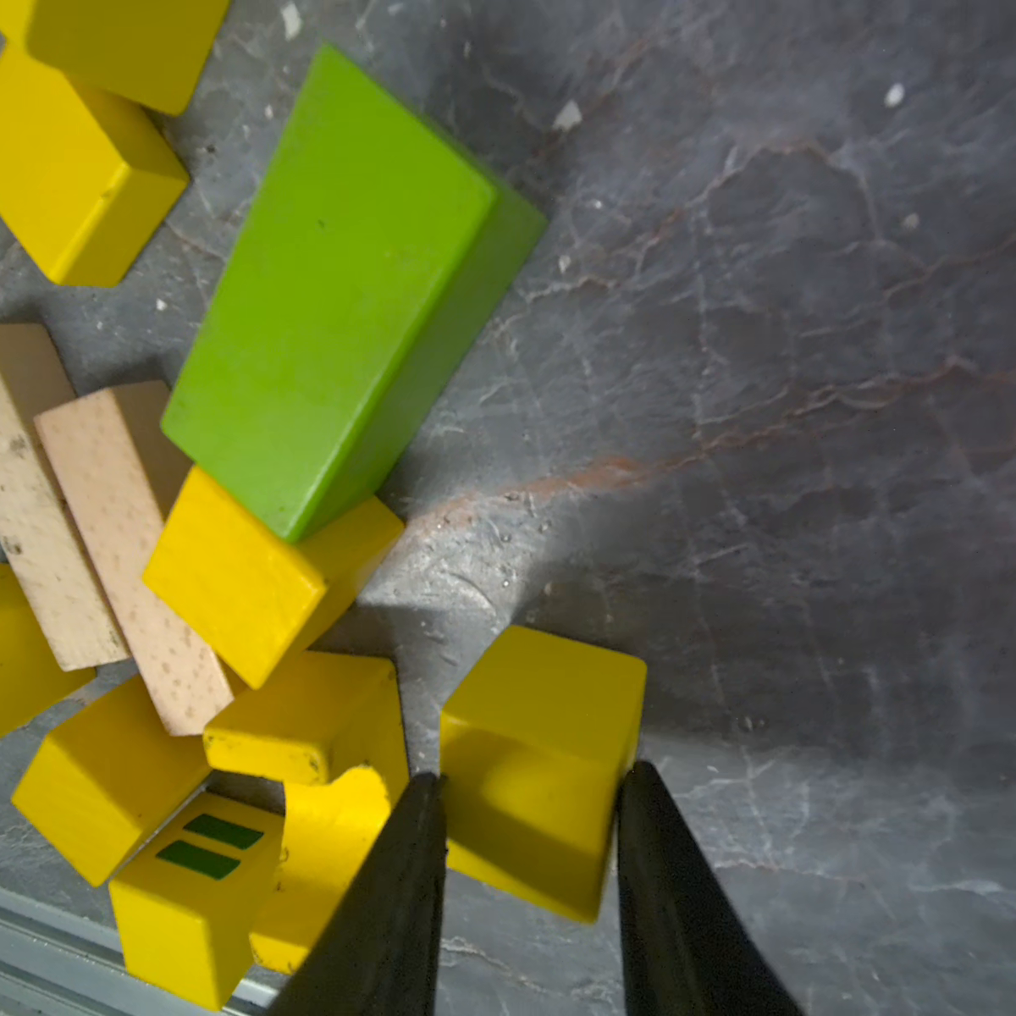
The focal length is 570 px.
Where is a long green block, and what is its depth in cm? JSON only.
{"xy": [389, 238], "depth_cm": 7.6}
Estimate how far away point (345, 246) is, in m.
0.08
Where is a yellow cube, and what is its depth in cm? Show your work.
Position in the image: (541, 717)
Edges: (440, 748), (616, 789)
Size in pixels = sqrt((616 - 440)**2 + (789 - 748)**2) = 181 px
True size ~ 2.8 cm
Distance = focal length * true size / size in pixels = 570 * 2.8 / 181 = 8.8 cm
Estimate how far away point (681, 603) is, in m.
0.11
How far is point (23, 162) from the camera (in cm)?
10.6
